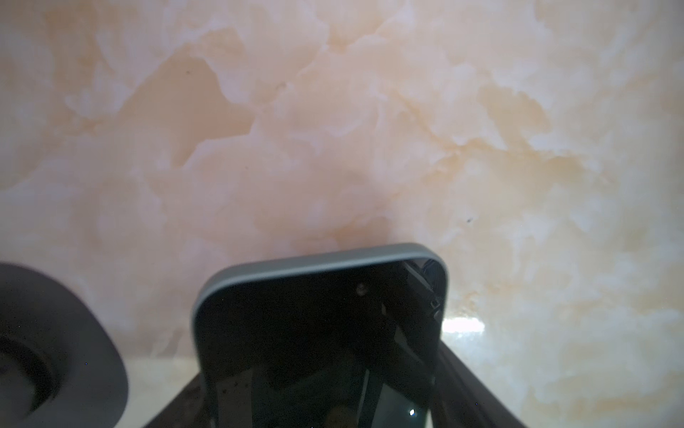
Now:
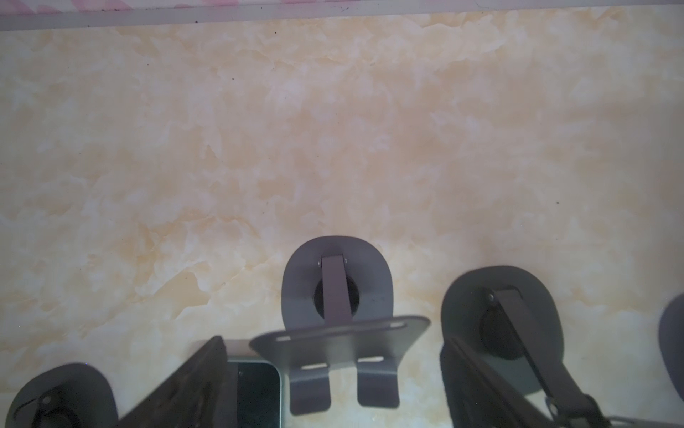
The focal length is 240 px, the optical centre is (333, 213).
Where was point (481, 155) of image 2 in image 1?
out of view
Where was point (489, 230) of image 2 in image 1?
out of view
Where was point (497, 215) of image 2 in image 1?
out of view
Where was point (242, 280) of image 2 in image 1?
[326, 78]
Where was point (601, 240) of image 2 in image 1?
out of view
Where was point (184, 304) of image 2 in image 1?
[196, 134]
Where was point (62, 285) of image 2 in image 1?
out of view
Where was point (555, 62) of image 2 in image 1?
out of view
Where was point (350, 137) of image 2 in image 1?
out of view
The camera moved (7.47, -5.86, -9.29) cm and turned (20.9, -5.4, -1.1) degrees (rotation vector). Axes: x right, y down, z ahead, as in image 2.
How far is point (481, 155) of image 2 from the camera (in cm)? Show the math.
Match in image 1: out of view, so can't triangulate
Estimated depth ≈ 18.9 cm
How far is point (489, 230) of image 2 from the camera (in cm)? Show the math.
Match in image 1: out of view, so can't triangulate
Estimated depth ≈ 18.0 cm
